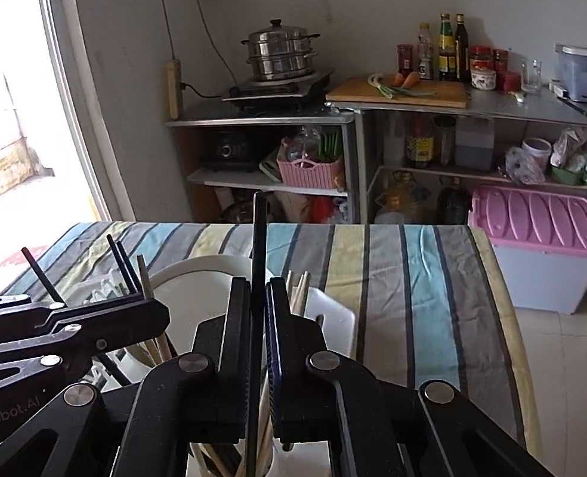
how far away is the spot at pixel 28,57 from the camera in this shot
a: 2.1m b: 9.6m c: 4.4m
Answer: a
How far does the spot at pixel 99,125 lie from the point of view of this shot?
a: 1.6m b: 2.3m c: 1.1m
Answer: c
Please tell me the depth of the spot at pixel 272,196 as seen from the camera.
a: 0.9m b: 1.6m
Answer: b
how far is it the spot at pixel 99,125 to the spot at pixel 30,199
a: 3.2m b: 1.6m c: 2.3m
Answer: c
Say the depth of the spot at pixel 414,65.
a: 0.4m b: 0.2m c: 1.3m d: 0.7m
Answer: c
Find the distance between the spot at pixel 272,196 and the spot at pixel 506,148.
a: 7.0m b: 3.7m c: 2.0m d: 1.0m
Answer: d
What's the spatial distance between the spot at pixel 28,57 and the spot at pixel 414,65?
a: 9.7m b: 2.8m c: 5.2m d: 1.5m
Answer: b
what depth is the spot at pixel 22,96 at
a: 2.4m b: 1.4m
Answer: a
